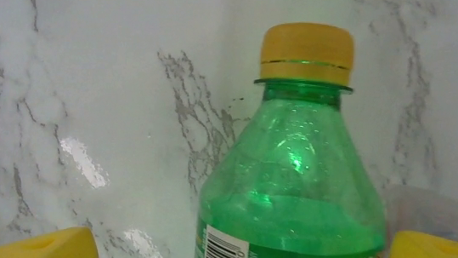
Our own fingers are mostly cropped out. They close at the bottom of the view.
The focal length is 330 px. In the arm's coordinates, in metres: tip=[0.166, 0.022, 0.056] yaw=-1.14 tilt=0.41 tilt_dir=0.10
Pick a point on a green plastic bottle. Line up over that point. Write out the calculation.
Green plastic bottle: pixel (290, 228)
Going straight down, the gripper lands at: (242, 246)
Offset right in the picture ≈ 0.011 m
Offset up in the picture ≈ 0.008 m
Picture right, in the arm's axes = (cos(yaw), sin(yaw)) = (cos(-1.14), sin(-1.14)) = (0.418, -0.909)
Picture up, in the arm's axes = (-sin(yaw), cos(yaw)) = (0.909, 0.418)
Move = offset right * picture right + offset up * picture up = 0.011 * (0.418, -0.909) + 0.008 * (0.909, 0.418) = (0.012, -0.007) m
Goal = tip + move = (0.166, 0.022) + (0.012, -0.007) = (0.178, 0.015) m
Distance to move = sqrt(0.012^2 + (-0.007)^2) = 0.014 m
Lined up before the move (within 0.02 m)? 0.014 < 0.02, so yes
